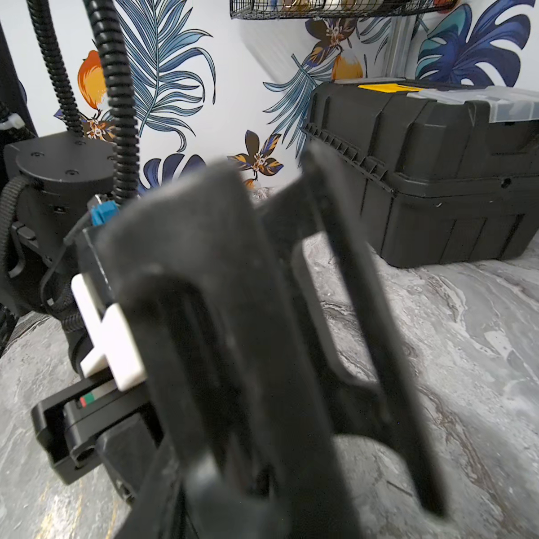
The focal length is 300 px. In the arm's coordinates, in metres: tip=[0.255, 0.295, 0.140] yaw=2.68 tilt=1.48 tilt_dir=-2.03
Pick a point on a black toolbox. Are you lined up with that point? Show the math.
Black toolbox: at (459, 158)
Going straight down, the gripper lands: below the image
Error right in the image ≈ 0.245 m
Error up in the image ≈ 0.278 m
Image right, in the arm's axes = (cos(yaw), sin(yaw)) = (cos(2.68), sin(2.68)) = (-0.895, 0.445)
Image up, in the arm's axes = (-sin(yaw), cos(yaw)) = (-0.445, -0.895)
Move = error right × image right + error up × image up = 0.245 × (-0.895, 0.445) + 0.278 × (-0.445, -0.895) = (-0.343, -0.140) m
Target = tip + move = (0.255, 0.295) + (-0.343, -0.140) = (-0.088, 0.155) m
Length of the move = √((-0.343)² + (-0.140)²) = 0.370 m
Lined up (within 0.02 m)? 0.370 ≥ 0.02, so no
